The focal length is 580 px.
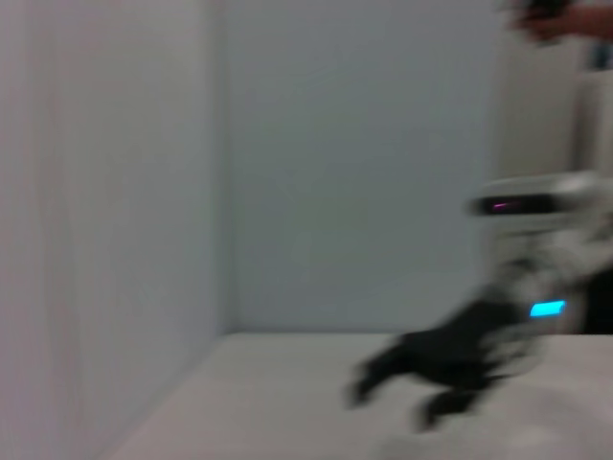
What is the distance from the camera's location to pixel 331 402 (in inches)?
26.91

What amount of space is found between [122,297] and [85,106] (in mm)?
219

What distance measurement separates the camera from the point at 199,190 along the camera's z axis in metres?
0.873

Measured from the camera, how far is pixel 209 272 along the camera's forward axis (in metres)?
0.901

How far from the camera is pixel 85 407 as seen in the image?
611mm

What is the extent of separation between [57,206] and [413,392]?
17.44 inches

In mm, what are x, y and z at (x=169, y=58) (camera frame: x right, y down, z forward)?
(-173, -230, 778)

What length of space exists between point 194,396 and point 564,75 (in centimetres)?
135.5

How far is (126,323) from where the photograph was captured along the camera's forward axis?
69.0 cm

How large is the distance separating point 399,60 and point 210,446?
1.738 feet

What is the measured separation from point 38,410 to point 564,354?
0.627 metres

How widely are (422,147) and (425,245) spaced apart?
0.141 meters

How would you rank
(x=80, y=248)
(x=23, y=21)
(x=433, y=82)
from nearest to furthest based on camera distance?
1. (x=23, y=21)
2. (x=80, y=248)
3. (x=433, y=82)

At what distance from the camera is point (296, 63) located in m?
0.801

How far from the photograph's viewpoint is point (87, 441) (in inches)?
24.33

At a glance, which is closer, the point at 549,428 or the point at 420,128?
the point at 549,428

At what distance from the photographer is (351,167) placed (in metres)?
0.825

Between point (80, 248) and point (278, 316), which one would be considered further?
point (278, 316)

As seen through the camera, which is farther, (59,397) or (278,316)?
(278,316)

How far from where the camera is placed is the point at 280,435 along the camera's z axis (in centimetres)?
62.0

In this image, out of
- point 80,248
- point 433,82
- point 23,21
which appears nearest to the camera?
point 23,21

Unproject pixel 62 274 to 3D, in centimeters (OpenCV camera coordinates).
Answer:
(-22.6, 4.0, 56.1)

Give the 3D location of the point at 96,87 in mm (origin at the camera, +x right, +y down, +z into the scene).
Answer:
(-210, -150, 608)
